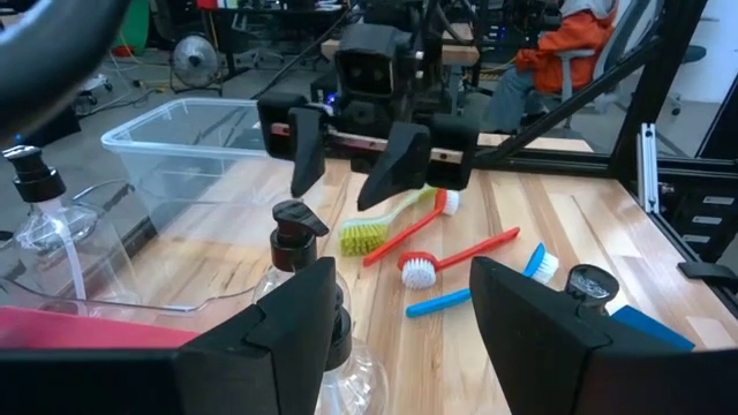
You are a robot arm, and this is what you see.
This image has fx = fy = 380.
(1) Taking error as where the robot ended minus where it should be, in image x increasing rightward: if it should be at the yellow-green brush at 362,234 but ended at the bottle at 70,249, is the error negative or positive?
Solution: negative
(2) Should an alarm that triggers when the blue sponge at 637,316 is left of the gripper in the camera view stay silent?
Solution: yes
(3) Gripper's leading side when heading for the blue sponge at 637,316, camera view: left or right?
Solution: right
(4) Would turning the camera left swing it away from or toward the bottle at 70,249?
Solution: toward
